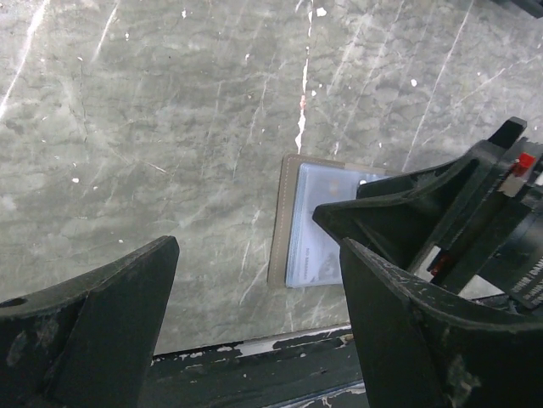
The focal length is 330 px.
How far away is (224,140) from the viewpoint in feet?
0.751

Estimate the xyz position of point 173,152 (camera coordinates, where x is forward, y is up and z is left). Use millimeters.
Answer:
(215, 35, 63)

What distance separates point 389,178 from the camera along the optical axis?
0.855 ft

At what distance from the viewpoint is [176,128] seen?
214mm

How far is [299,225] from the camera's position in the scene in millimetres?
253

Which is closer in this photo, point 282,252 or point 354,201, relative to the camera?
point 354,201

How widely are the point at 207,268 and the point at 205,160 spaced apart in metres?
0.076

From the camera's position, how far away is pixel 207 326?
243 mm

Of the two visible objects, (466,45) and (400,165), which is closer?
(400,165)

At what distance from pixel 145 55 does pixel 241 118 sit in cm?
7.1

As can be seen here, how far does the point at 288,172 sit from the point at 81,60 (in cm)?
14.8

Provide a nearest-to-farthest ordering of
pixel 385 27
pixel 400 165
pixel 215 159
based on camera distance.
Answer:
pixel 215 159 → pixel 385 27 → pixel 400 165

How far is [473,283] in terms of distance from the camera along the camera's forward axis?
39.0cm

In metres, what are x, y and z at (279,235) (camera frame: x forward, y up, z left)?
(0.258, -0.022, -0.007)

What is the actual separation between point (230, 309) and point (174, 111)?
0.480 feet

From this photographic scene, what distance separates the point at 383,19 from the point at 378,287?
0.852 feet

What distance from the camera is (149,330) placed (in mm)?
116

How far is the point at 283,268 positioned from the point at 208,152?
0.355ft

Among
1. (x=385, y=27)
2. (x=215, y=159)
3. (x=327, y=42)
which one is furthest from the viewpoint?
(x=385, y=27)

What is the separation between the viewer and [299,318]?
0.279 m

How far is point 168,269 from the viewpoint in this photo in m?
0.135

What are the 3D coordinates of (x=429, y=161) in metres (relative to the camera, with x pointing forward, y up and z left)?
(0.326, 0.044, -0.157)
